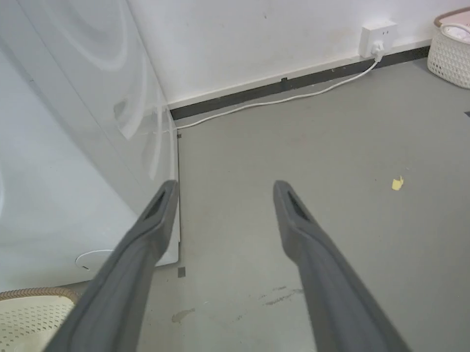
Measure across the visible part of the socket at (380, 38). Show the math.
True span ≈ 11.4 cm
Edges: (360, 42), (397, 35)
Apparent span = sqrt((397 - 360)^2 + (42 - 35)^2) = 38 px
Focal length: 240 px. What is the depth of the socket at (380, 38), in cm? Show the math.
Distance = focal length * true span / apparent span = 240 * 11.4 / 38 = 72.0 cm
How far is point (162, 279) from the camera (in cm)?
49.7
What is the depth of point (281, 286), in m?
0.443
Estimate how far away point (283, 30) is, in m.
0.690
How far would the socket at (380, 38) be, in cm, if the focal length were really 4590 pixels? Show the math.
Distance = focal length * true span / apparent span = 4590 * 11.4 / 38 = 1377.0 cm
